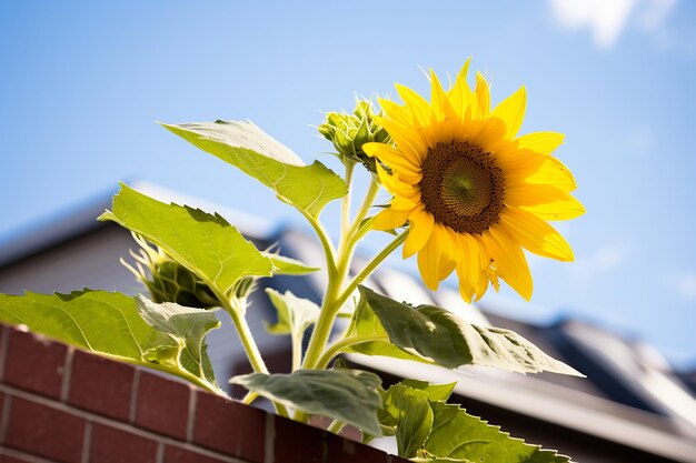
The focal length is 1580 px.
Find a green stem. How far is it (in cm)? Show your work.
Position in the image: (338, 301)
Endpoints: (302, 366), (406, 230)
Span in the image = sqrt((406 - 302)**2 + (366 - 230)**2) = 171 px
True span ~ 13.3 cm
Distance = focal length * true span / span in the image = 1580 * 13.3 / 171 = 122.9 cm
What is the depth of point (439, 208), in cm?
124.0
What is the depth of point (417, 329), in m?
1.130
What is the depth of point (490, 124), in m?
1.252
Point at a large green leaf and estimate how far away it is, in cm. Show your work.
Position in the image: (447, 339)
Endpoints: (360, 314), (580, 374)
Span in the image = sqrt((580 - 360)**2 + (374 - 314)**2) = 228 px
True span ~ 16.3 cm
Distance = focal length * true span / span in the image = 1580 * 16.3 / 228 = 113.0 cm
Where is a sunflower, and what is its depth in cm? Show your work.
Position in the image: (473, 185)
Endpoints: (401, 86), (530, 294)
Span in the image = sqrt((530 - 401)**2 + (294 - 86)**2) = 245 px
True span ~ 19.4 cm
Distance = focal length * true span / span in the image = 1580 * 19.4 / 245 = 125.1 cm
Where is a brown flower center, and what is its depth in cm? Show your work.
Position in the image: (461, 187)
Endpoints: (438, 142), (486, 229)
Span in the image = sqrt((486 - 438)**2 + (229 - 142)**2) = 99 px
True span ~ 7.8 cm
Distance = focal length * true span / span in the image = 1580 * 7.8 / 99 = 124.5 cm
